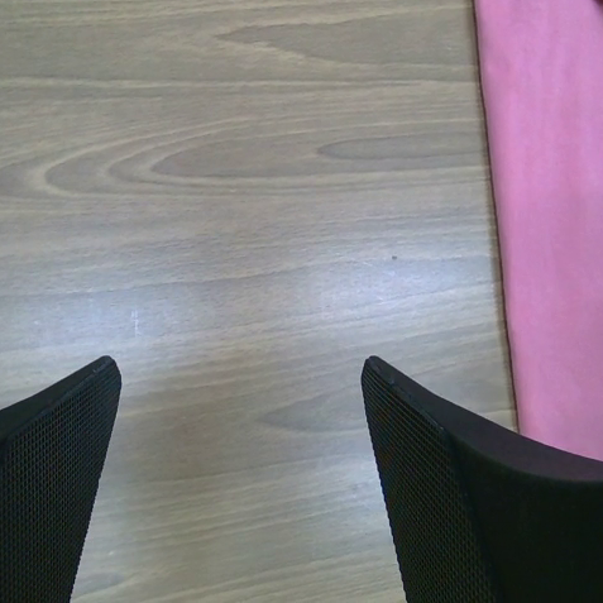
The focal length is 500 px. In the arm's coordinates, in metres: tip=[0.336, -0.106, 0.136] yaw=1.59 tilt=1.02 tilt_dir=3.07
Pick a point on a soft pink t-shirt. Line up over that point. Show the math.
Soft pink t-shirt: pixel (568, 62)
Spot straight below the gripper: (214, 371)
Error right in the picture: about 0.221 m
Error up in the picture: about 0.193 m
Picture right, in the arm's axes = (cos(yaw), sin(yaw)) = (cos(1.59), sin(1.59)) = (-0.019, 1.000)
Picture up, in the arm's axes = (-sin(yaw), cos(yaw)) = (-1.000, -0.019)
Move = error right * picture right + error up * picture up = 0.221 * (-0.019, 1.000) + 0.193 * (-1.000, -0.019) = (-0.197, 0.217) m
Target = tip + move = (0.336, -0.106) + (-0.197, 0.217) = (0.139, 0.111) m
Distance to move = sqrt((-0.197)^2 + 0.217^2) = 0.293 m
Lined up before moving (within 0.02 m)? 0.293 >= 0.02, so no
